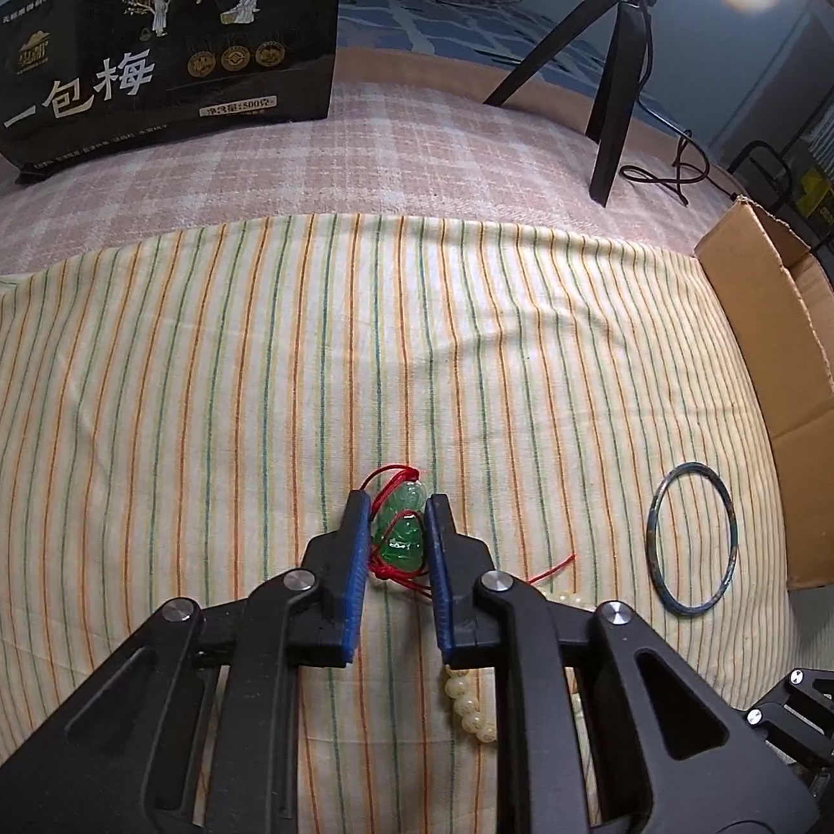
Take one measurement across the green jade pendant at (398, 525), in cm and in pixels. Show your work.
Actual size ≈ 2.6 cm
Edges: (396, 568), (401, 484)
Apparent size = √((401 - 396)² + (568 - 484)²) = 84 px
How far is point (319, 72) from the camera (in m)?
0.167
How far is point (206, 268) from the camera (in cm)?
13.8
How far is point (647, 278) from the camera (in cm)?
18.0
